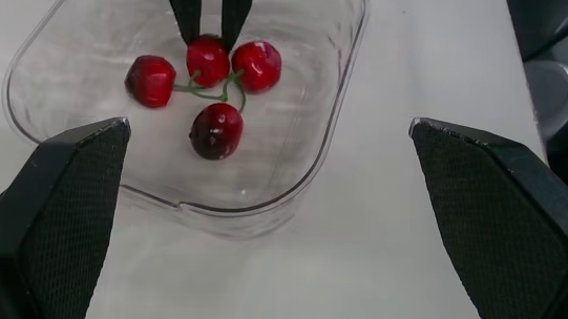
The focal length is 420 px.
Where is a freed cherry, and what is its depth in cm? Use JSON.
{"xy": [151, 75], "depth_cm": 24.5}
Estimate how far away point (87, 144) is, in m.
0.077
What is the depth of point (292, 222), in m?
0.222
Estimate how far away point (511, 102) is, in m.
0.257
